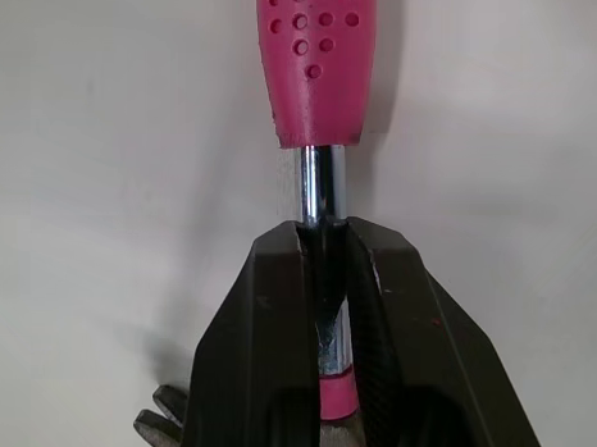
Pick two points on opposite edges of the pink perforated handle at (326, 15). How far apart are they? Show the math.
True size ≈ 2.1 cm
Endpoints: (259, 17), (374, 15)
Size in pixels = √((374 − 259)² + (17 − 15)²) = 115 px
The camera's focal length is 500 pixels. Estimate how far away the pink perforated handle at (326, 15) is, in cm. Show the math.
Depth = focal length × true size / size in pixels = 500 × 2.1 / 115 = 9.1 cm
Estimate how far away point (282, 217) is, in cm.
10.5
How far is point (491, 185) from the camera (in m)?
0.102
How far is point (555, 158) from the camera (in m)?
0.101
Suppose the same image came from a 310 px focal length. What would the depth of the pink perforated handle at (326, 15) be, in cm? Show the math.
Depth = focal length × true size / size in pixels = 310 × 2.1 / 115 = 5.7 cm
